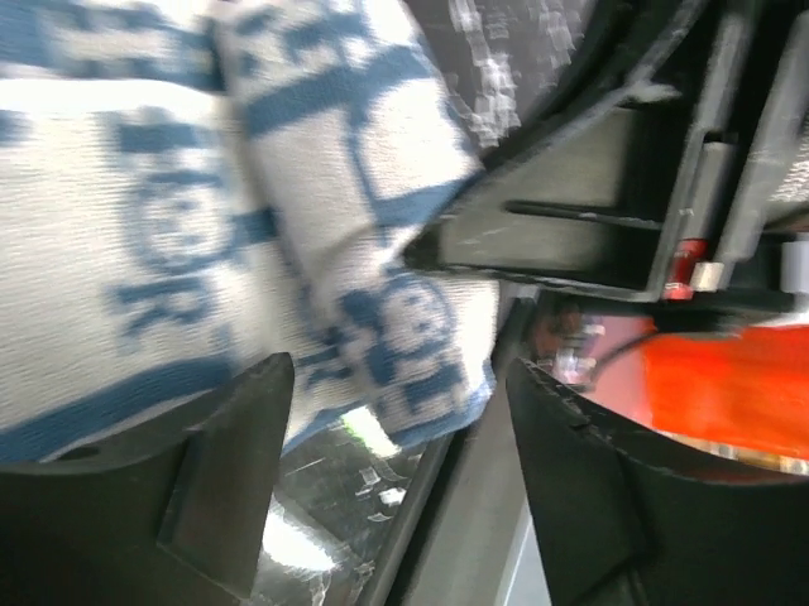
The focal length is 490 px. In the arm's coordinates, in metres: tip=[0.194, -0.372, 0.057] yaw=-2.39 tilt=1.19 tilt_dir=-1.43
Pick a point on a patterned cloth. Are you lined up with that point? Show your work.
Patterned cloth: pixel (223, 169)
Where the gripper would land, going straight down: (398, 371)
Error right in the image ≈ -0.032 m
Error up in the image ≈ 0.060 m
Image right, in the arm's axes = (cos(yaw), sin(yaw)) = (cos(-2.39), sin(-2.39)) = (-0.731, -0.683)
Image up, in the arm's axes = (-sin(yaw), cos(yaw)) = (0.683, -0.731)
Move = error right × image right + error up × image up = -0.032 × (-0.731, -0.683) + 0.060 × (0.683, -0.731) = (0.064, -0.022) m
Goal = tip + move = (0.194, -0.372) + (0.064, -0.022) = (0.258, -0.394) m
Distance to move = √(0.064² + (-0.022)²) = 0.068 m
Lined up (within 0.02 m)? 0.068 ≥ 0.02, so no
